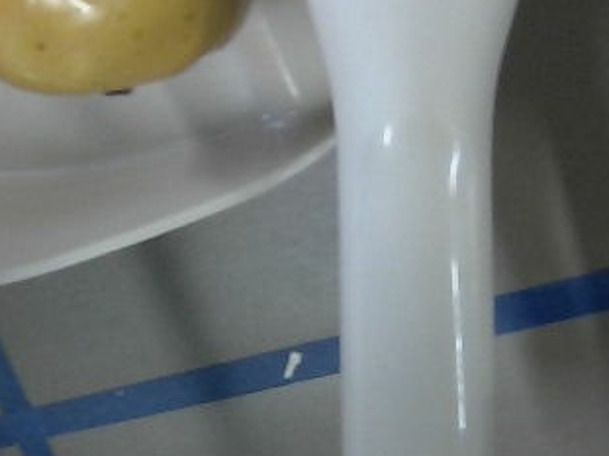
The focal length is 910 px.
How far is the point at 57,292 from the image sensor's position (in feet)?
0.779

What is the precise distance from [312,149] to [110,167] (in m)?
0.053

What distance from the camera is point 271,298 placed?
223mm

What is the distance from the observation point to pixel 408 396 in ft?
0.418

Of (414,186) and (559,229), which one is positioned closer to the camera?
(414,186)

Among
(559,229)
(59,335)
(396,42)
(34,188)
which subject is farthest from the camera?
(59,335)

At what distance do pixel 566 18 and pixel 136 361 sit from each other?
13.6 cm

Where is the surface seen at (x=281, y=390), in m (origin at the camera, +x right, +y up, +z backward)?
(-0.006, -0.041, -0.232)

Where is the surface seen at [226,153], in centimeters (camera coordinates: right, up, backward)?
(-1.8, 1.7, -20.7)

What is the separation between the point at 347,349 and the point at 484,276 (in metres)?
0.023

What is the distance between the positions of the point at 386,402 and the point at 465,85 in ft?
0.150

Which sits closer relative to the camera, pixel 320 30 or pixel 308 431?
pixel 320 30

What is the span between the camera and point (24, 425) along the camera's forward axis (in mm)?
255

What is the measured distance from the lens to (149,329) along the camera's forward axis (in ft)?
0.770

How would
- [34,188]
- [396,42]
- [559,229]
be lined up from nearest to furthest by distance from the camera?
1. [396,42]
2. [559,229]
3. [34,188]

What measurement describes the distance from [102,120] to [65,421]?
8.8cm

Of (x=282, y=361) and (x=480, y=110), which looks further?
(x=282, y=361)

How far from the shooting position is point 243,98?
0.204 metres

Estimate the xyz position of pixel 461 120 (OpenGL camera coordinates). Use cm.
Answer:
(2.2, 1.5, -12.4)

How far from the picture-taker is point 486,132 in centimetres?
12.8

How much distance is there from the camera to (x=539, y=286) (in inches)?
8.10

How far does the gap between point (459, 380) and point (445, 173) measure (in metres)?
0.029

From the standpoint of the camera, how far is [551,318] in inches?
8.18
